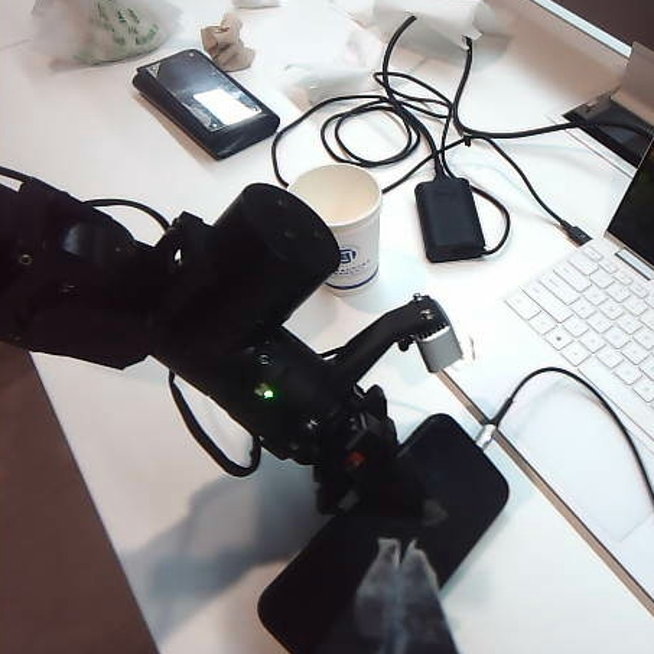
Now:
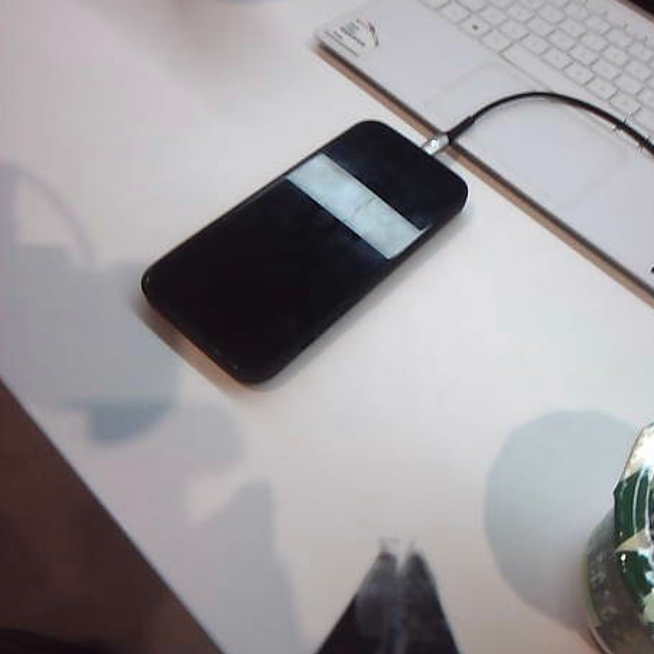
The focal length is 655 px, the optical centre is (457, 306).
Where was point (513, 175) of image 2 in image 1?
[572, 500]
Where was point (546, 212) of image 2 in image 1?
[598, 542]
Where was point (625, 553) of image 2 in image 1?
out of view
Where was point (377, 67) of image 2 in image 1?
[470, 382]
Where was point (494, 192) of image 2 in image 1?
[555, 514]
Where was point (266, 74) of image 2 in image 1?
[383, 386]
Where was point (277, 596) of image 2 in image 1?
out of view
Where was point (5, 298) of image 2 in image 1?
[174, 597]
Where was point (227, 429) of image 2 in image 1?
out of view
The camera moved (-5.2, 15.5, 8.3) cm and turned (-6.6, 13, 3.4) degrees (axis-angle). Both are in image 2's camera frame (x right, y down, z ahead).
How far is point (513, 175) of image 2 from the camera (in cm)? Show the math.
Match in image 1: (572, 500)
Lens distortion: small
With the camera's turn undone = (572, 500) rotated by (6.6, -13, -3.4) degrees = (430, 415)
Shift in y = 415 - 175 = 240 px
Pixels from centre = 415 - 306 = 109 px
Depth = (focal length * move down - pixels from centre * move ahead) / shift = (655 * 15.5 - 109 * 8.3) / 240 = (10152.5 - 904.7) / 240 = 9247.8 / 240 = 38.5 cm
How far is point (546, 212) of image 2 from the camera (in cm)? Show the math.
Match in image 1: (598, 542)
Lens distortion: small
With the camera's turn undone = (598, 542) rotated by (6.6, -13, -3.4) degrees = (456, 451)
Shift in y = 451 - 212 = 239 px
Pixels from centre = 451 - 306 = 145 px
Depth = (focal length * move down - pixels from centre * move ahead) / shift = (655 * 15.5 - 145 * 8.3) / 239 = (10152.5 - 1203.5) / 239 = 8949 / 239 = 37.4 cm
